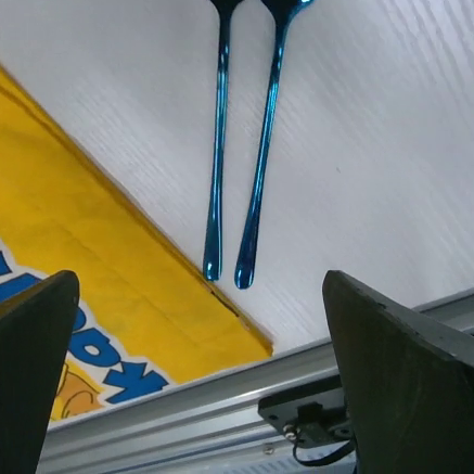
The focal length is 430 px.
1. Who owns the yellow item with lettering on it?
The photograph does not indicate who owns the yellow item.
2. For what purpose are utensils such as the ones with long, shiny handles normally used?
Eating or stirring food.
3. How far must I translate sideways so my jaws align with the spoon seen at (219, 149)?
0.009m to the right
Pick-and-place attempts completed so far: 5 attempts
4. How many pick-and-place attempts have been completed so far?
5 attempts.
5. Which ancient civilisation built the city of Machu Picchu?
The Inca civilisation.
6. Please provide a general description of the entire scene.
Two shiny blue utensils with slender handles lie on a pale surface, beside a yellow item bearing blue lettering with a white outline. A metal rail with a small black fitting and a cable runs along the lower part of the view. Two dark gripper fingers extend into the image from the left and right sides.
